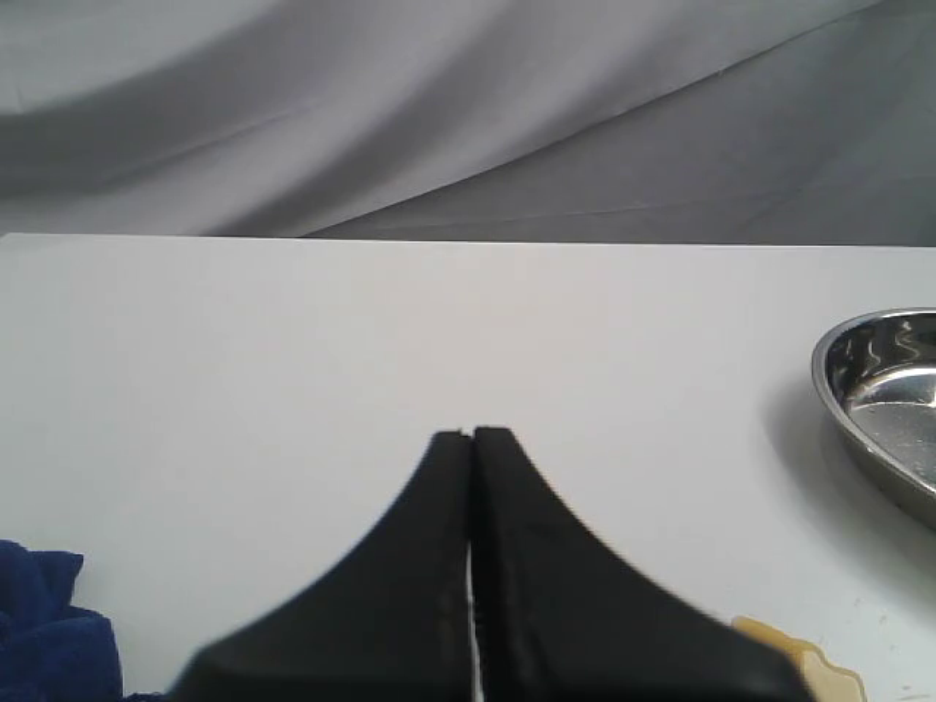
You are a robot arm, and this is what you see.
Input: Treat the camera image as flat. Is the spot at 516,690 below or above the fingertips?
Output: In the camera image, the spot at 516,690 is below the fingertips.
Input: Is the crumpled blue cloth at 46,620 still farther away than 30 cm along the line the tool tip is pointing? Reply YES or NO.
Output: NO
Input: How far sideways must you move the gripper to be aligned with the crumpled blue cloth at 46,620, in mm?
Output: Should be 174 mm to the left.
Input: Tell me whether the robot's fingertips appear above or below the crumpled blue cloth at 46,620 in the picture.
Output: The robot's fingertips appear above the crumpled blue cloth at 46,620 in the picture.
